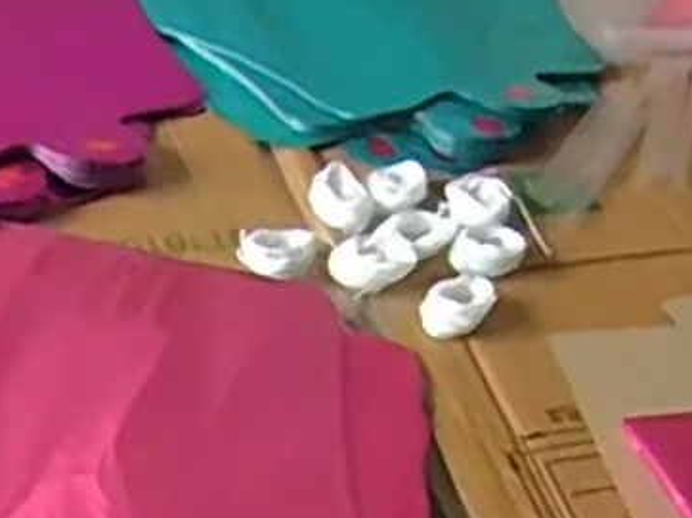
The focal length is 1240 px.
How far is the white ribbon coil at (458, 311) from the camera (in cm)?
47.0
